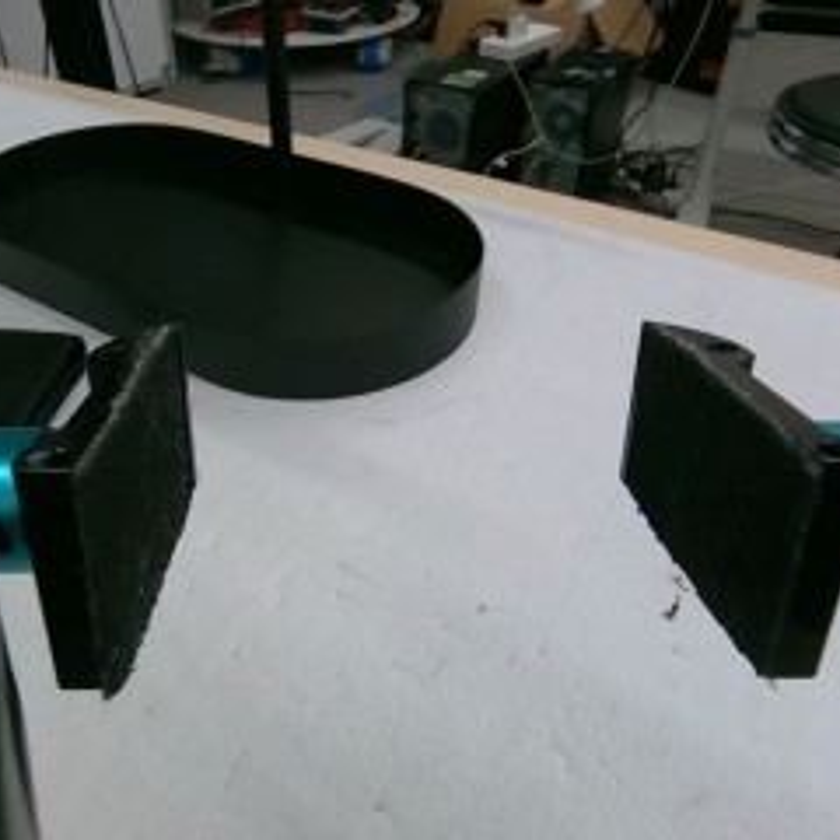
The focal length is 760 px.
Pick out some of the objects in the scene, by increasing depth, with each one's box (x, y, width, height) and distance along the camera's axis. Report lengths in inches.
1. black speaker: [402, 52, 123, 120]; 61.2 in
2. black speaker: [522, 49, 115, 151]; 62.8 in

